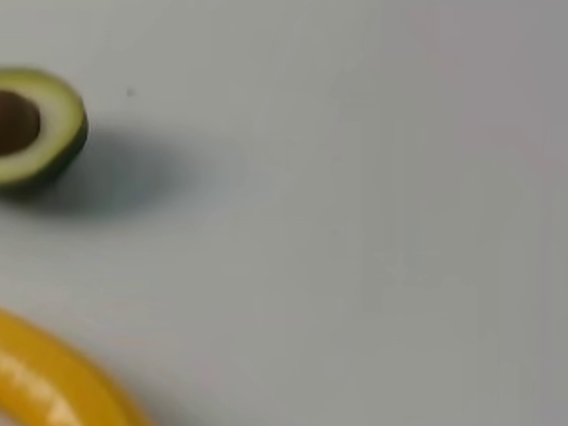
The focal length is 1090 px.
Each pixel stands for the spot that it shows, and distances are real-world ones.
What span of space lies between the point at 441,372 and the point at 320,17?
0.225m

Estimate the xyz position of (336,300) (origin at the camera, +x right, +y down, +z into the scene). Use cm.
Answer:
(2.2, 3.6, 45.3)

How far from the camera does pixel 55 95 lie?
483 mm

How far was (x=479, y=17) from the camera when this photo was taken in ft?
1.883

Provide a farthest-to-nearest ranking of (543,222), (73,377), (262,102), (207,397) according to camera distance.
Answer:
(262,102) > (543,222) > (207,397) > (73,377)

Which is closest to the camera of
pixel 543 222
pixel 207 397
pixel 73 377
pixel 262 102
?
pixel 73 377

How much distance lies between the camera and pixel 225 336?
0.442 metres

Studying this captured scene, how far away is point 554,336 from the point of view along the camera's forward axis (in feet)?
1.444

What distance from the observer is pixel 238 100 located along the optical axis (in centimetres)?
53.5

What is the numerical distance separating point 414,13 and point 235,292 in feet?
0.667

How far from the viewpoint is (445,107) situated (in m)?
0.529

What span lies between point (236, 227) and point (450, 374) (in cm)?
11.4

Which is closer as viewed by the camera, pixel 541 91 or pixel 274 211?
pixel 274 211

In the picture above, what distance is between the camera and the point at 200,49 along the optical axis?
562mm

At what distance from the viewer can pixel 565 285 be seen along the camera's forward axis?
0.457 meters

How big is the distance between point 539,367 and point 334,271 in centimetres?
9.1

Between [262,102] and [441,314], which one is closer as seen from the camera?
[441,314]

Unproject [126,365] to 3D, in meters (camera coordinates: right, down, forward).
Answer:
(-0.063, 0.061, 0.433)

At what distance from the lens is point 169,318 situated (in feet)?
1.468

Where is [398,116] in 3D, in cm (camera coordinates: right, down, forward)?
(5.4, -4.6, 52.5)

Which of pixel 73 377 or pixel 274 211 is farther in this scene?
pixel 274 211

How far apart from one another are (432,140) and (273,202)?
0.273 feet

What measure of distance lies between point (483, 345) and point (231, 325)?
3.96 inches
